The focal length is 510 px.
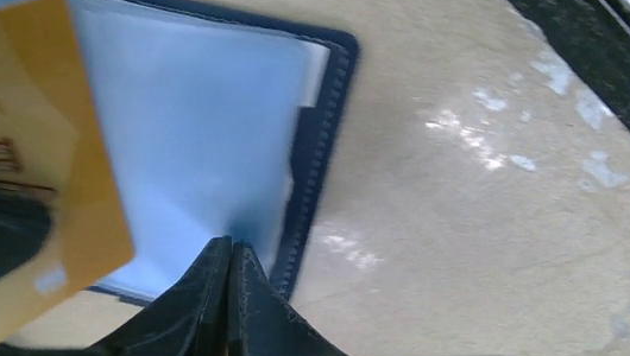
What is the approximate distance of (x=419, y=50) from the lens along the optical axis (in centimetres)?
13.4

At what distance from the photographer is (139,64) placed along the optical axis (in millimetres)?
134

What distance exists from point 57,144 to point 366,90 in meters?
0.082

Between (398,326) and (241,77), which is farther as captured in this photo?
(398,326)

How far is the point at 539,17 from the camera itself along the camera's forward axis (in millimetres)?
130

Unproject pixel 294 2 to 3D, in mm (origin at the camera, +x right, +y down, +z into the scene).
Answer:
(-6, -45, 129)

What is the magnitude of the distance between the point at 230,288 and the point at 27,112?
66mm

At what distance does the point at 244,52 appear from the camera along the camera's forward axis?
133 mm

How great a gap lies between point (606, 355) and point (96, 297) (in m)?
0.170

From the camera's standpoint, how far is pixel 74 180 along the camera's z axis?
13.2cm

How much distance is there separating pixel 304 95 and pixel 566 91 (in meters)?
0.067

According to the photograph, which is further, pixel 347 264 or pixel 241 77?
pixel 347 264

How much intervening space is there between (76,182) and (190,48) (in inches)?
1.89

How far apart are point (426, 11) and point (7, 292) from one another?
0.131 m

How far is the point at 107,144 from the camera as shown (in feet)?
0.463

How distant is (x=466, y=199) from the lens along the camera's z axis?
15.2 centimetres

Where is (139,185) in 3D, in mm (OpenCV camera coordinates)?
(-53, 2, 148)

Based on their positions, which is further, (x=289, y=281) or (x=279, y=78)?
(x=289, y=281)

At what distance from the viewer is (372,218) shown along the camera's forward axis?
15.6 cm

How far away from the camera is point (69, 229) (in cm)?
13.7

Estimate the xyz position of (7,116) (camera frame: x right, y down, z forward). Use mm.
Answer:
(-73, -14, 113)
